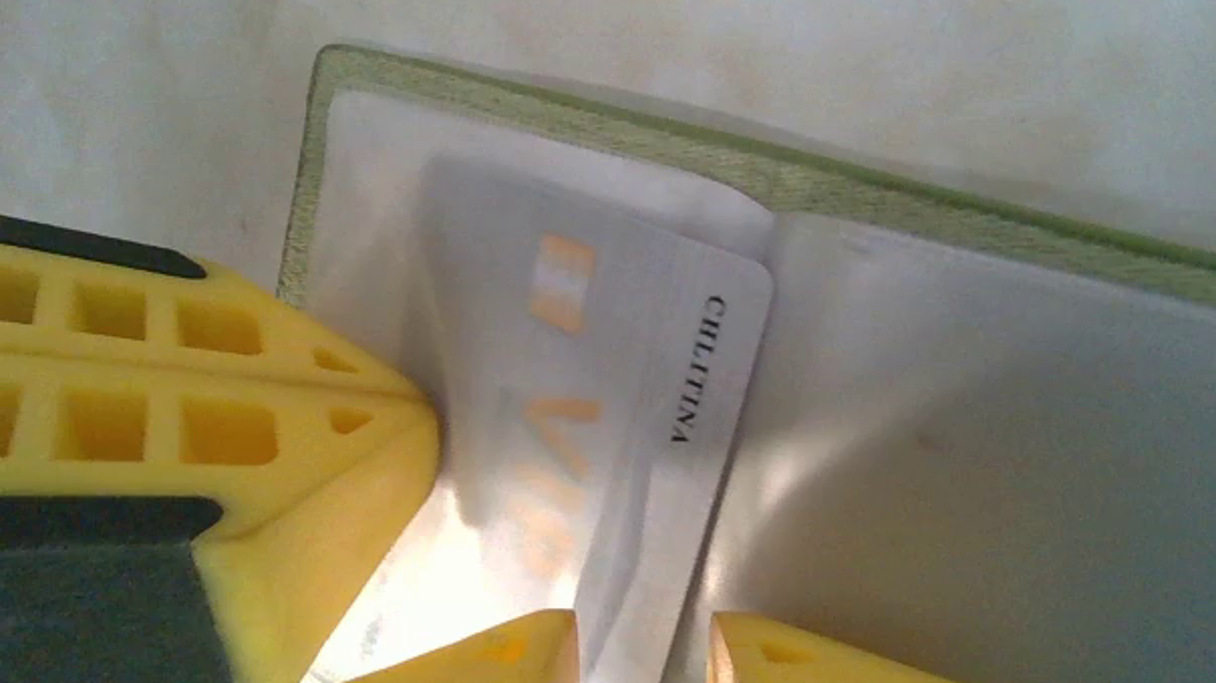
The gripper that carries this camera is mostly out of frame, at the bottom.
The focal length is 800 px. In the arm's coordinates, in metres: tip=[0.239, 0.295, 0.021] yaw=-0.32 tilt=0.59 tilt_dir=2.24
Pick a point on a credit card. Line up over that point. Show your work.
Credit card: at (606, 405)
Where the gripper would land: (679, 623)
Error right in the picture ≈ -0.011 m
Error up in the picture ≈ 0.027 m
Picture right, in the arm's axes = (cos(yaw), sin(yaw)) = (cos(-0.32), sin(-0.32)) = (0.949, -0.315)
Picture up, in the arm's axes = (-sin(yaw), cos(yaw)) = (0.315, 0.949)
Move = error right * picture right + error up * picture up = -0.011 * (0.949, -0.315) + 0.027 * (0.315, 0.949) = (-0.002, 0.029) m
Target = tip + move = (0.239, 0.295) + (-0.002, 0.029) = (0.237, 0.324) m
Length of the move = sqrt((-0.002)^2 + 0.029^2) = 0.029 m
Lined up before the move (within 0.02 m)? 0.029 >= 0.02, so no
